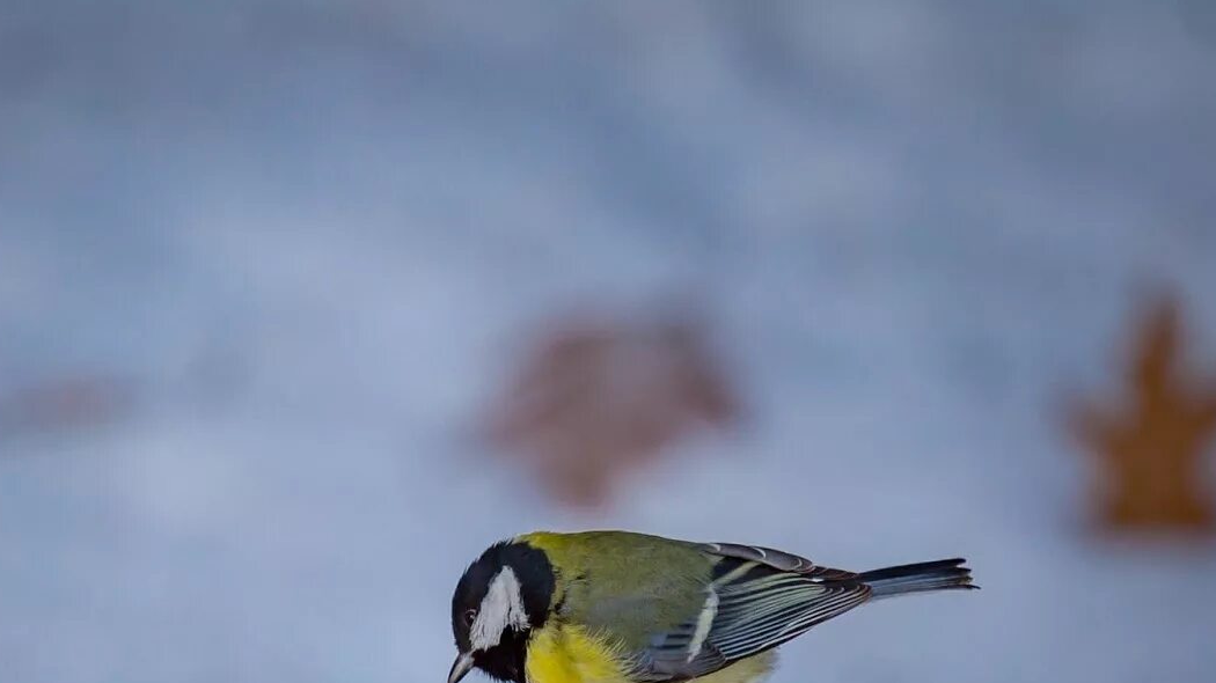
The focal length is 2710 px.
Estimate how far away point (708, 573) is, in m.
0.687
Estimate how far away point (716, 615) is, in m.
0.673
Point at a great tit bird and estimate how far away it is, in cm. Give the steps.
Pixel: (653, 629)
Edge pixels: (461, 644), (975, 588)
Span in pixels = √((975 - 461)² + (644 - 588)²) = 517 px
Actual span ≈ 12.8 cm
Depth = focal length · actual span / span in pixels = 2710 · 12.8 / 517 = 67.1 cm
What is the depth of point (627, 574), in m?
0.678
